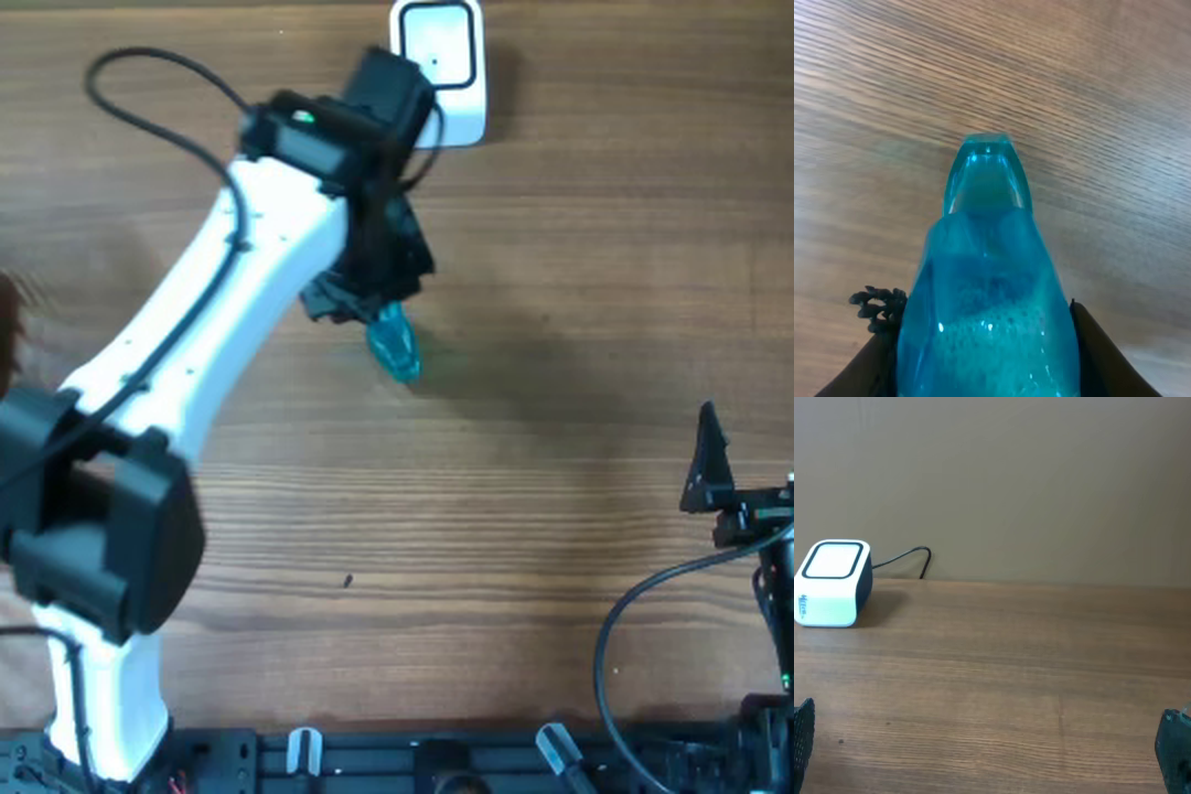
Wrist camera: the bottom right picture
[request] how far is the scanner at [834, 584] off the gripper centerline, left or right?
[reply] 20.2 cm to the left
[request] How far past the fingertips, in the pointing direction, is the scanner at [834, 584]?
[reply] Around 36.3 cm
